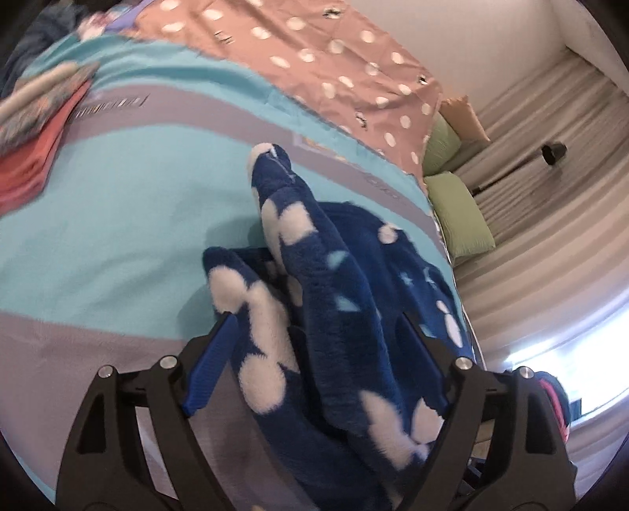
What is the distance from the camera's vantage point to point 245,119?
0.34m

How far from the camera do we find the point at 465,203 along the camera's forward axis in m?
1.18

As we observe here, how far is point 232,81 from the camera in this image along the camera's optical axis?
449 millimetres

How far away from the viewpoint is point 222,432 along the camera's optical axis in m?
0.13

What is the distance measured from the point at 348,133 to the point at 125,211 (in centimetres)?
74.6

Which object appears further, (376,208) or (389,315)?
(376,208)

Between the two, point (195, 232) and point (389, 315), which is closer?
point (195, 232)

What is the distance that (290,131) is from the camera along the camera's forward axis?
1.316 ft

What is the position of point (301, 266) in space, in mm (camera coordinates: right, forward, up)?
(-6, 119, -8)

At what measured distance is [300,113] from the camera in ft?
2.06

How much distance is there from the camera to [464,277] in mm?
1302

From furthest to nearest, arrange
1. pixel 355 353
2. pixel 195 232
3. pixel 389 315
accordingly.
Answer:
1. pixel 389 315
2. pixel 195 232
3. pixel 355 353

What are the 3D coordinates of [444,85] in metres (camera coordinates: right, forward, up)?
(0.802, 1.076, 1.015)

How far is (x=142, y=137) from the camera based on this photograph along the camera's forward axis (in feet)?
0.70

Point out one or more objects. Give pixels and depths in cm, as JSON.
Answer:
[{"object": "pink dotted sheet", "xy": [314, 63], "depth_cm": 71.0}, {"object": "fluffy navy garment", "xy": [326, 291], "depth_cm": 11.2}]

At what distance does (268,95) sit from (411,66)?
91.2 centimetres

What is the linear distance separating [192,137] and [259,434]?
31.2 centimetres
